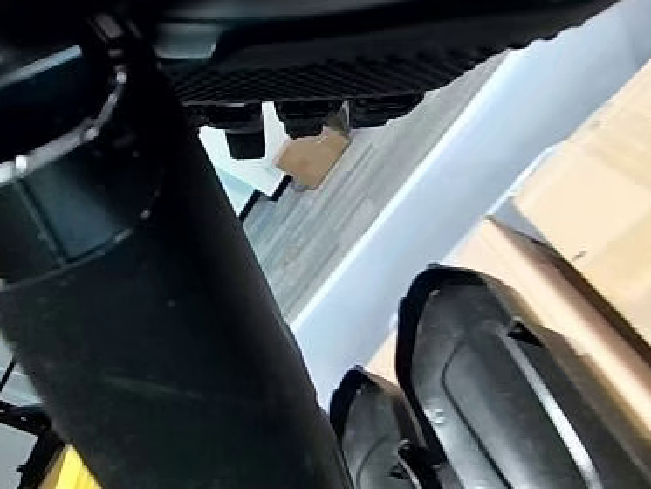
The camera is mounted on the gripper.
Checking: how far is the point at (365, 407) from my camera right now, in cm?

52.4 cm

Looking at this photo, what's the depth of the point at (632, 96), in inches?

18.2 in

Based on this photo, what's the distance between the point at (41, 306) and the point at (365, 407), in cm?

49.4 cm

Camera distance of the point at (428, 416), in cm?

43.7 cm

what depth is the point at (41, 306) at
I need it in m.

0.058 m

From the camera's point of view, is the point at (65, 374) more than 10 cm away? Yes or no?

no

